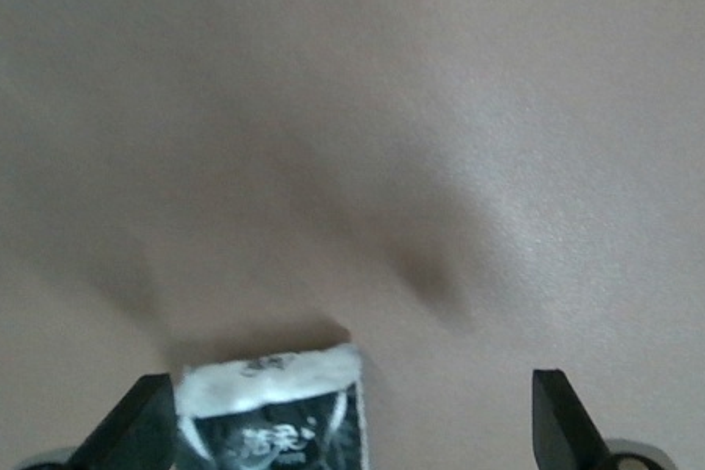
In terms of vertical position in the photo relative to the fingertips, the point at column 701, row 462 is further down.
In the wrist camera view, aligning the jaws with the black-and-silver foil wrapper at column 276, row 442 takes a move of 2.1 centimeters to the left and 1.6 centimeters down.
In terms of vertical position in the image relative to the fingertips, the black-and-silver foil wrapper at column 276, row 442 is further down.
